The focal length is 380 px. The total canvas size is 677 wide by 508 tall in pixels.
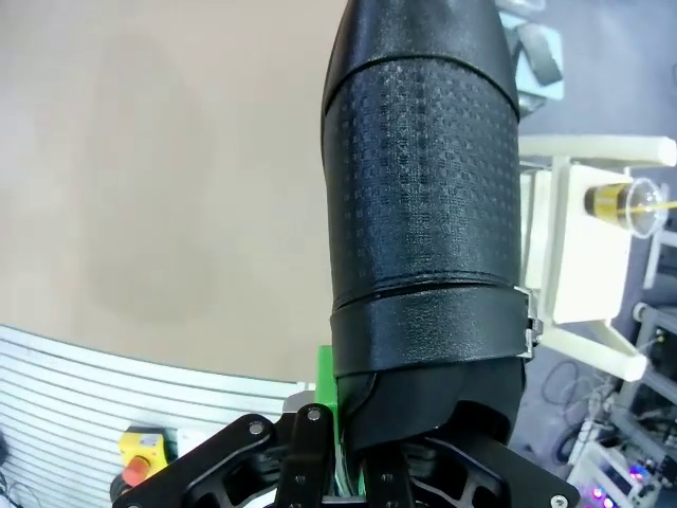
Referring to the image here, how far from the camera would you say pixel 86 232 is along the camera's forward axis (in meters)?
0.340

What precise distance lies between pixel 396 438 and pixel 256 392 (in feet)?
1.613

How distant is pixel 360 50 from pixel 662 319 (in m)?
1.918

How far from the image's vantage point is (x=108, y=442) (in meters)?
0.542

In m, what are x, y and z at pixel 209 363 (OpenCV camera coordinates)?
(-0.135, 0.108, 0.384)

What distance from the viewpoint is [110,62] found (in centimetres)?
30.4

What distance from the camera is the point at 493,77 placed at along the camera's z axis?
10.5 centimetres

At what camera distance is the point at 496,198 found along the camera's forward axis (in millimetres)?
103

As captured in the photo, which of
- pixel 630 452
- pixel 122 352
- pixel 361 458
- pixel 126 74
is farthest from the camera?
pixel 630 452

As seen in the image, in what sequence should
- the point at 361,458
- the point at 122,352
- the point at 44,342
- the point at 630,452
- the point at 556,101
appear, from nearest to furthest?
the point at 361,458
the point at 122,352
the point at 44,342
the point at 556,101
the point at 630,452

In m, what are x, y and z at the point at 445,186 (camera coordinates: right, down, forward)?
(0.029, -0.020, 0.098)

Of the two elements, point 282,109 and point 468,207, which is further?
point 282,109

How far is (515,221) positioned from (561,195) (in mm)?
652

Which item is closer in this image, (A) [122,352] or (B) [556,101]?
(A) [122,352]

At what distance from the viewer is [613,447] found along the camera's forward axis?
158.4cm

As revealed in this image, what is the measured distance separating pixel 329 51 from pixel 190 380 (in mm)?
476

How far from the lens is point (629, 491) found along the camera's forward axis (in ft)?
4.156

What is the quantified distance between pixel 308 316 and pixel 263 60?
25.4 centimetres

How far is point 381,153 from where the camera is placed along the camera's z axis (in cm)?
10.1

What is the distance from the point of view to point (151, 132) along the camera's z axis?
12.86 inches

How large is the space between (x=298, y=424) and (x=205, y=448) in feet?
0.089

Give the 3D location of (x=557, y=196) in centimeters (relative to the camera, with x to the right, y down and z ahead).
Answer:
(42.0, -12.5, 64.3)
